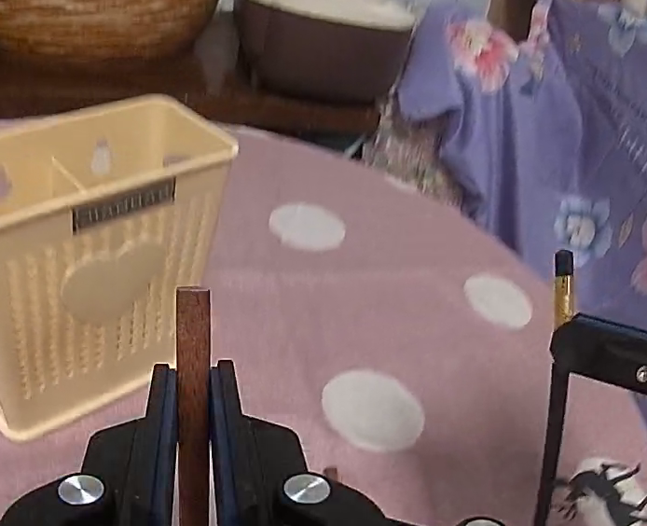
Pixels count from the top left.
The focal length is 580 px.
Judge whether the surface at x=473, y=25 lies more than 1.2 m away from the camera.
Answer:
nope
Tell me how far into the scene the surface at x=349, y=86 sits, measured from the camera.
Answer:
The surface at x=349, y=86 sits about 72.1 cm away.
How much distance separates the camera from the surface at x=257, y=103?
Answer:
70.4 cm, roughly.
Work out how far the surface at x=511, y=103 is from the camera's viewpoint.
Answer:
I'd say 78.5 cm.
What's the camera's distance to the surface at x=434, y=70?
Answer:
The depth is 76.6 cm.
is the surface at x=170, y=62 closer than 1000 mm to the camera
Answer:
yep
